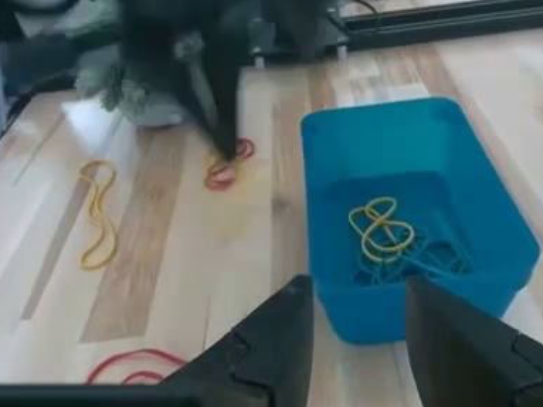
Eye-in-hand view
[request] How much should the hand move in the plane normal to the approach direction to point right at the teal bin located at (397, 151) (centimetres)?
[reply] 5.8 centimetres right / 3.4 centimetres down.
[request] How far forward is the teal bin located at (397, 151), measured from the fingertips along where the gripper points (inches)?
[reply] Roughly 11.7 inches.
